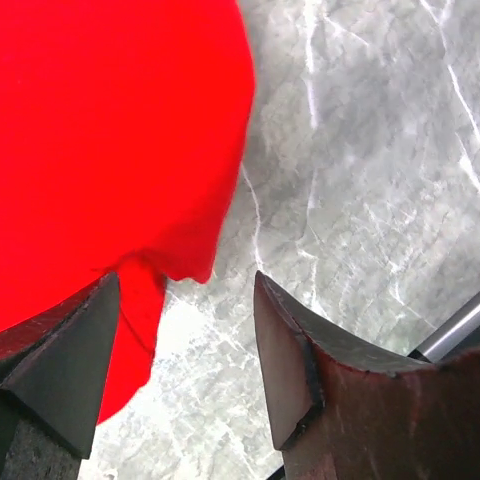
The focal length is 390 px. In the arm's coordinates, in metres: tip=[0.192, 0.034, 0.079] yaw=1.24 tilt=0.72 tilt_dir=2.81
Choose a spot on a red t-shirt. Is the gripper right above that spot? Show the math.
Red t-shirt: pixel (58, 140)
Spot straight below the gripper: (191, 250)
Error right in the image ≈ -0.070 m
Error up in the image ≈ 0.060 m
Image right, in the arm's axes = (cos(yaw), sin(yaw)) = (cos(1.24), sin(1.24)) = (0.325, 0.946)
Image up, in the arm's axes = (-sin(yaw), cos(yaw)) = (-0.946, 0.325)
Move = error right * image right + error up * image up = -0.070 * (0.325, 0.946) + 0.060 * (-0.946, 0.325) = (-0.080, -0.047) m
Goal = tip + move = (0.192, 0.034) + (-0.080, -0.047) = (0.112, -0.013) m
Length of the move = sqrt((-0.080)^2 + (-0.047)^2) = 0.093 m
Lined up (within 0.02 m)? 0.093 >= 0.02, so no
